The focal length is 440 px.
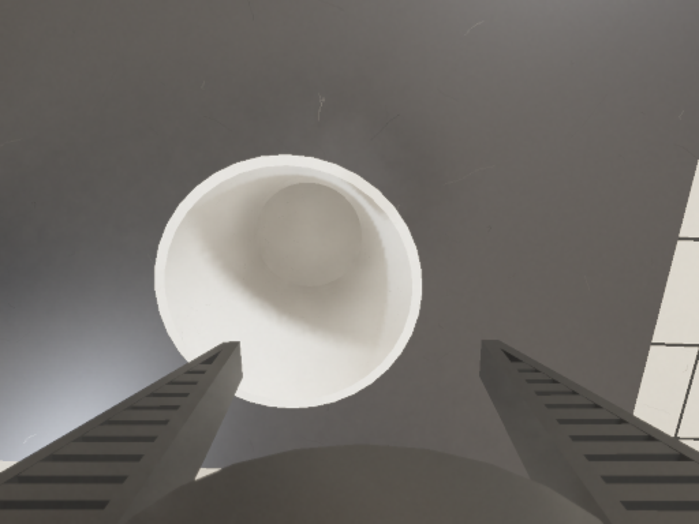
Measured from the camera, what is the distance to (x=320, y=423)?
25.4 cm

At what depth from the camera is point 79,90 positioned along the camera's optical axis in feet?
0.672

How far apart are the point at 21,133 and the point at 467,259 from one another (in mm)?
225

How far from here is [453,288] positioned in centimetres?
23.3

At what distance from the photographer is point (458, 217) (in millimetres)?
223

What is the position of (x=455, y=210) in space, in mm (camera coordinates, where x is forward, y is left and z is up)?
(222, -53, 26)

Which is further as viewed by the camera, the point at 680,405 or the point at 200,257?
the point at 680,405

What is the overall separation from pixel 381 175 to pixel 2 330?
0.708ft

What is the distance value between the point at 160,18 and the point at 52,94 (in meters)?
0.062

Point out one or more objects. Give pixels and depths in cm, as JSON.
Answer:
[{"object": "cup", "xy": [290, 279], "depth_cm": 22.6}]

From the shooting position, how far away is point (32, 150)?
0.694 ft

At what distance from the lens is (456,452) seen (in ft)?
0.853

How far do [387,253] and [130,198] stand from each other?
134mm

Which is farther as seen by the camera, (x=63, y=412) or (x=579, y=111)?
(x=63, y=412)

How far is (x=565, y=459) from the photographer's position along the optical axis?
0.075 meters

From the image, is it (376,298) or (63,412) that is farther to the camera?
(63,412)

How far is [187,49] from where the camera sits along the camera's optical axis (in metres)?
0.201

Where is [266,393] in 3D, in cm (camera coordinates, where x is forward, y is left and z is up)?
(15.1, 2.8, -4.5)
